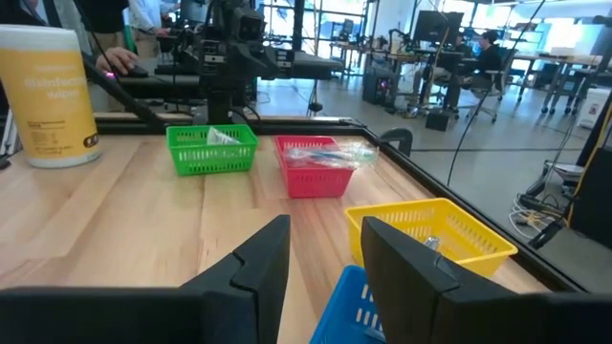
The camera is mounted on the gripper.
- the yellow basket at x=427, y=218 lateral displacement from the fingertips: Right 5.9 inches.
- the yellow basket at x=427, y=218 depth along approach from fingertips: 10.2 inches.
